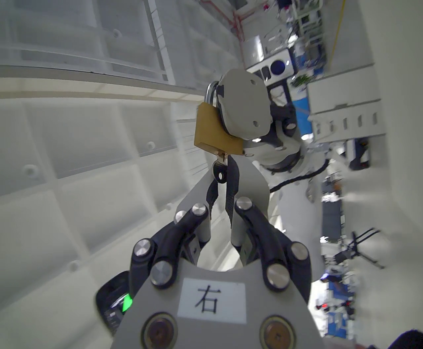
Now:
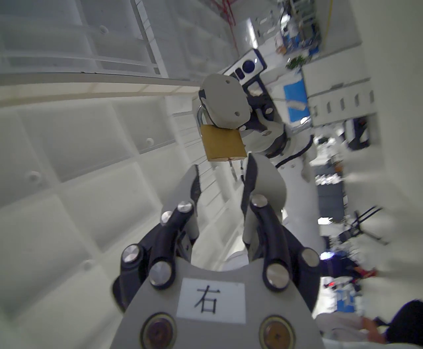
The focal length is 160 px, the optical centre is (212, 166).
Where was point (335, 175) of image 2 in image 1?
[333, 193]
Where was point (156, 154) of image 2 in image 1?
[156, 158]
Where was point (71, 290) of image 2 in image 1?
[55, 290]
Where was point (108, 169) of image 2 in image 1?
[107, 169]
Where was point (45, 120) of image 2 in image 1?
[49, 115]
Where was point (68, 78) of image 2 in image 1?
[77, 76]
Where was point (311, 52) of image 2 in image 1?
[316, 72]
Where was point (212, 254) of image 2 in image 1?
[204, 265]
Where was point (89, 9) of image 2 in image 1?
[105, 12]
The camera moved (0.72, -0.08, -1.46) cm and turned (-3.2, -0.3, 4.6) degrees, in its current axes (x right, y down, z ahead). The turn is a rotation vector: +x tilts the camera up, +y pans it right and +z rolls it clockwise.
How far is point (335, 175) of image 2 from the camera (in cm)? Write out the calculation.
In image 1: (333, 193)
Lens distortion: small
Corrected for the turn = (333, 193) rotated by (3.2, 0.3, -4.6) degrees = (335, 174)
Shift in y = 174 - 175 = -1 px, too small to triangulate
Estimated depth ≈ 357.7 cm
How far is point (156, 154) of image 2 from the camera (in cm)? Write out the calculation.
In image 1: (156, 158)
Lens distortion: small
Corrected for the turn = (156, 158) rotated by (3.2, 0.3, -4.6) degrees = (156, 154)
Shift in x = 156 - 156 = 0 px, too small to triangulate
Estimated depth ≈ 316.6 cm
